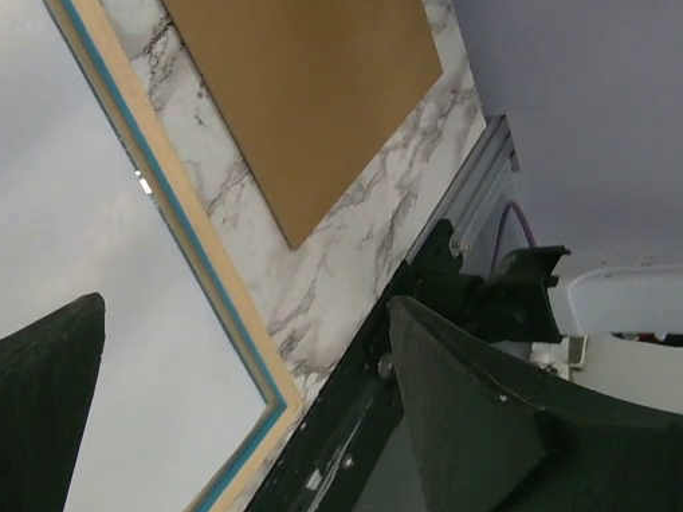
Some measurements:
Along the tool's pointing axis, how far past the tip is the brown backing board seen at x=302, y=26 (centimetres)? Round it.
About 32cm along the axis.

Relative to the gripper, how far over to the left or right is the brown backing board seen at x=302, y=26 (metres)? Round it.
Close to 0.03m to the right.

